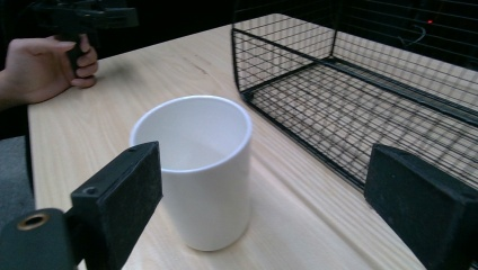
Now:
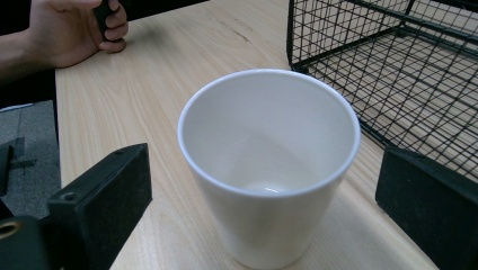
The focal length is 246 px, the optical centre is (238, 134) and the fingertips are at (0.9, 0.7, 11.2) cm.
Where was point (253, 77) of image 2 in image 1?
[194, 100]
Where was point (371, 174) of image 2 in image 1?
[299, 174]
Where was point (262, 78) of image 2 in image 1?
[201, 101]
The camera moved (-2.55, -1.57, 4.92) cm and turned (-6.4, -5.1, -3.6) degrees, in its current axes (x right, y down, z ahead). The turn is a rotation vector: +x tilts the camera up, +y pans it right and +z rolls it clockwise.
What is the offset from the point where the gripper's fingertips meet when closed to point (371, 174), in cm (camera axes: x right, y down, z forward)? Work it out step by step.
Same point in image 1: (299, 174)
Lens distortion: small
With the camera's turn undone = (299, 174) rotated by (6.4, 5.1, 3.6) degrees = (320, 151)
Parallax in x = 320 − 371 = -51 px
Pixels from centre = 320 − 238 = 82 px
Depth = (focal length × move right − pixels from centre × move ahead) ÷ parallax = (246 × (-2.55) − 82 × 4.92) ÷ (-51) = (-627.3 − 403.44) ÷ (-51) = -1030.74 ÷ (-51) = 20.2 cm
Right of the camera = (x − centre x) × depth ÷ focal length = (371 − 238) × 20.2 ÷ 246 = 10.9 cm
Down from the camera = (y − centre y) × depth ÷ focal length = (174 − 134) × 20.2 ÷ 246 = 3.3 cm
From the fingertips = (right, down, depth) − fingertips = (10.9, 3.3, 20.2) − (0.9, 0.7, 11.2) = (10.0, 2.6, 9.0) cm
Between the fingers? no
